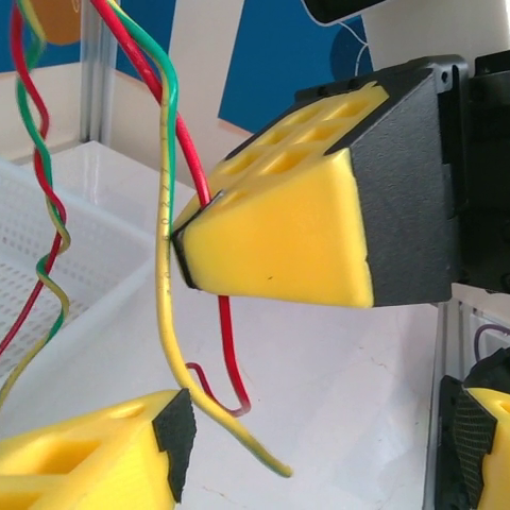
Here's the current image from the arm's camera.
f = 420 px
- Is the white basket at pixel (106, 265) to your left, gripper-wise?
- yes
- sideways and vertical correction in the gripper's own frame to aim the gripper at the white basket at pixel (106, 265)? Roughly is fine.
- left: 24 centimetres and down: 14 centimetres
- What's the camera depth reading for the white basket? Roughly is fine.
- 47 centimetres
